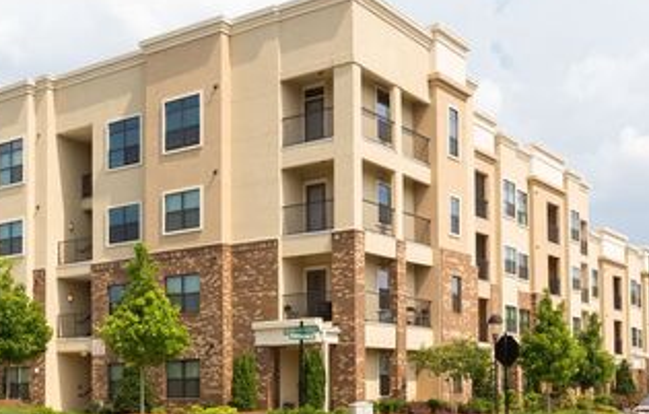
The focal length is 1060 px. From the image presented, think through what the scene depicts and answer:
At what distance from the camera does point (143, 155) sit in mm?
42380

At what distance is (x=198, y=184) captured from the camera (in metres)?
40.3

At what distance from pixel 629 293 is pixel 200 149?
4984 centimetres

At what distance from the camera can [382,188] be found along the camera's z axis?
40.9 meters

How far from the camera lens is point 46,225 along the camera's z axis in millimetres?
44951

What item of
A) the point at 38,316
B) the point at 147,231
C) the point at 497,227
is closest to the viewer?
the point at 38,316

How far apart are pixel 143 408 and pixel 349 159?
11.5 metres

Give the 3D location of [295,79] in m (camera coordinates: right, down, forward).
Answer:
(-1.08, -4.69, 39.30)

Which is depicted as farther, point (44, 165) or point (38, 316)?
point (44, 165)

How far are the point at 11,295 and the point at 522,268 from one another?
3119 cm

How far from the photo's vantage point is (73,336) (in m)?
44.0

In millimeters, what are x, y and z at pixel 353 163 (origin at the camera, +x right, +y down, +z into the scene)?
(980, -1505, 37427)

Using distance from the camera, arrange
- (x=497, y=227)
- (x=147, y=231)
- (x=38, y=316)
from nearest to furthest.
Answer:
(x=38, y=316)
(x=147, y=231)
(x=497, y=227)

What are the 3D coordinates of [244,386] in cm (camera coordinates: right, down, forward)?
(-285, 636, 3754)

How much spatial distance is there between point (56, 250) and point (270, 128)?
12180 millimetres

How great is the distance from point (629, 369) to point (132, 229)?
4136cm

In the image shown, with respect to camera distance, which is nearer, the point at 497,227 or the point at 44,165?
the point at 44,165

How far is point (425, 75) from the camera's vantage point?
43.6 metres

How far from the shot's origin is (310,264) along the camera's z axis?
39.7 m

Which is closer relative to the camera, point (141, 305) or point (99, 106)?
point (141, 305)

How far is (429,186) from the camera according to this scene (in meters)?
43.6

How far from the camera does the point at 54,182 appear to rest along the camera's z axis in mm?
45282

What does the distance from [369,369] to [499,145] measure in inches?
811
